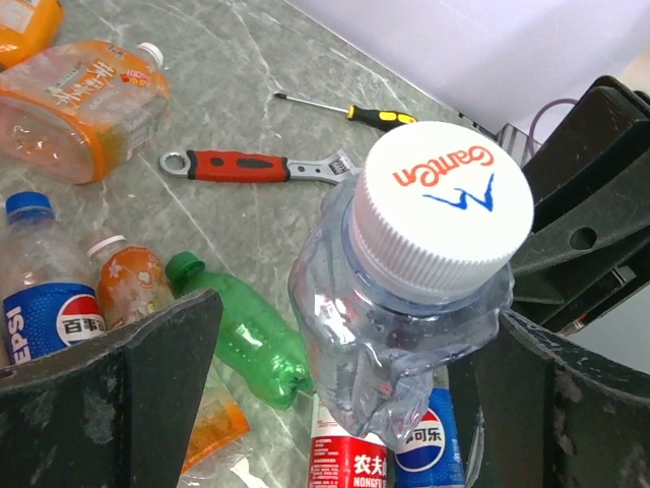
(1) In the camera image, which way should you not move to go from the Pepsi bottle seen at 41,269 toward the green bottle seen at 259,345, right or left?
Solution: left
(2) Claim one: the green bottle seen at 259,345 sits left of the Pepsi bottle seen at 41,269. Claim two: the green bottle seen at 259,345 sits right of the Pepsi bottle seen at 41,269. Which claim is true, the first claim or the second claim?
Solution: the second claim
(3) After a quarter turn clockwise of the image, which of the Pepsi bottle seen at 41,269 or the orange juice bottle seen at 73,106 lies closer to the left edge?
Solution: the Pepsi bottle
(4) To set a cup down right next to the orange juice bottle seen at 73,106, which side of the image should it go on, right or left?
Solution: left
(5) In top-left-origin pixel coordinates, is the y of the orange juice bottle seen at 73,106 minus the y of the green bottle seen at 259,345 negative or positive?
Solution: negative
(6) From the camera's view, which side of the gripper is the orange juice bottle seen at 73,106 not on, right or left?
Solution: right
